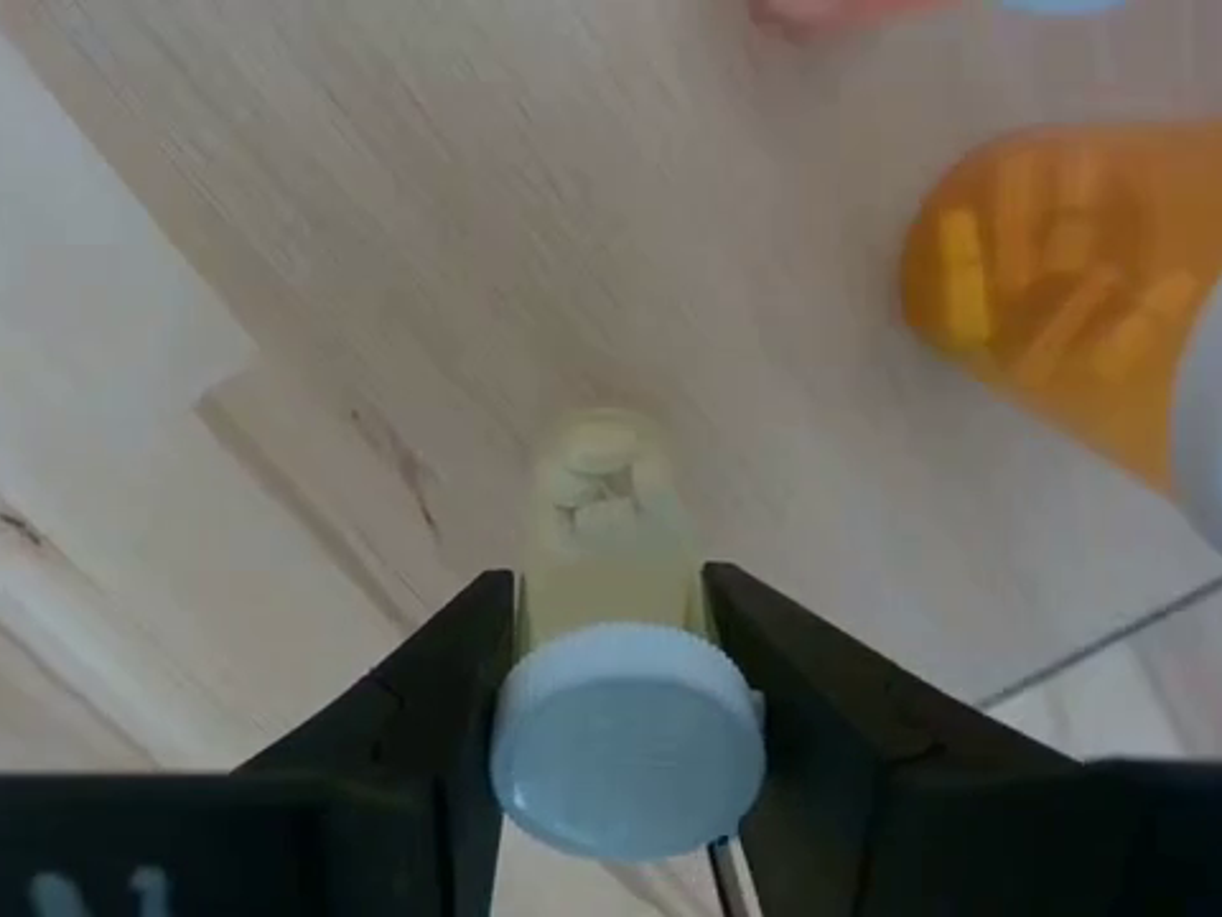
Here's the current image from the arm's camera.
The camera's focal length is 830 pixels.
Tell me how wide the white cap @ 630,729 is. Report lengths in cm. 2.4 centimetres
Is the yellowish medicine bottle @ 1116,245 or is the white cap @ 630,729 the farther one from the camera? the yellowish medicine bottle
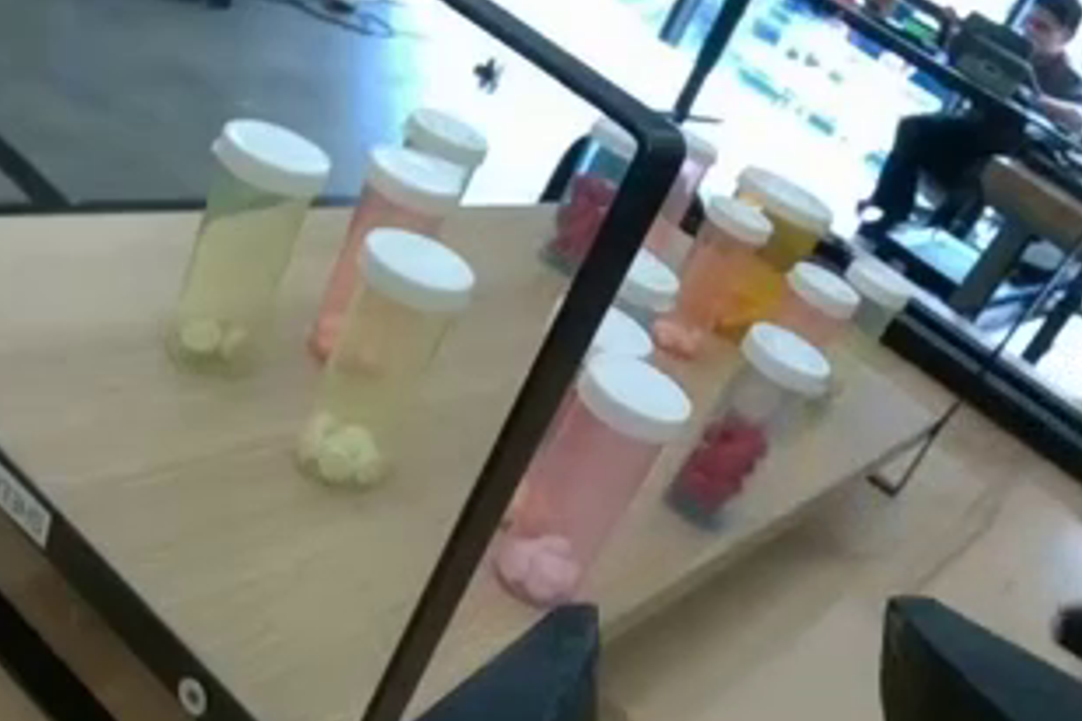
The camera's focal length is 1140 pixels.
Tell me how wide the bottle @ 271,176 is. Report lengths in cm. 2.3 centimetres
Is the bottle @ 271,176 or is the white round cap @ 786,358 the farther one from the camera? the white round cap
